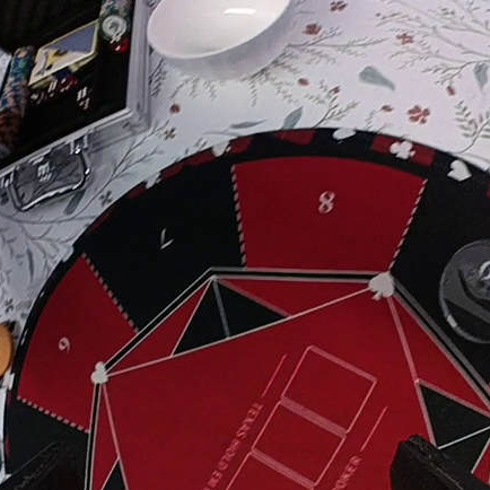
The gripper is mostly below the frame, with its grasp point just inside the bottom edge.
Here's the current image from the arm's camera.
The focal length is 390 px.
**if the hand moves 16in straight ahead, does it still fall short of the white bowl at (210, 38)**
No

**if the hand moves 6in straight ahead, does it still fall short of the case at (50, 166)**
Yes

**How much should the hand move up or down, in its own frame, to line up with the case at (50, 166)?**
Up: 1.5in

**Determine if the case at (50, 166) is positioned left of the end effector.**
Yes

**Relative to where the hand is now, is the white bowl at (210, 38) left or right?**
left

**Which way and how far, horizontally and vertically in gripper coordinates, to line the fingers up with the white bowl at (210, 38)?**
Left: 0.7in and up: 5.5in

